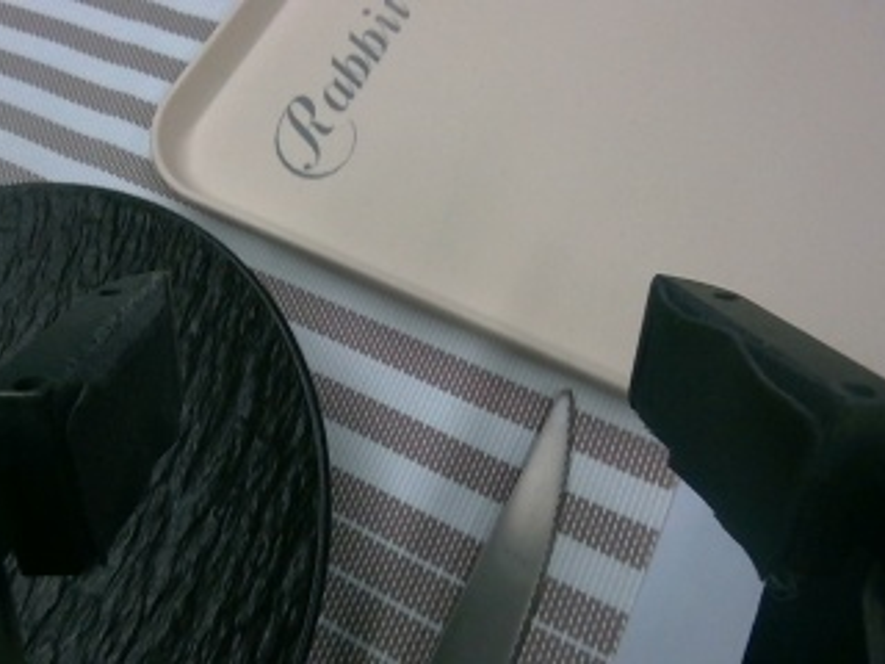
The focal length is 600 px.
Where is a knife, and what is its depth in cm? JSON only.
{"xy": [493, 607], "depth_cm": 15.5}
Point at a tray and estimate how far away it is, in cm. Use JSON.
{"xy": [521, 153], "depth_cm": 20.4}
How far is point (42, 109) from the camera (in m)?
0.238
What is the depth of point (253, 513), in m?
0.159
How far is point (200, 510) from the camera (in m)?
0.165
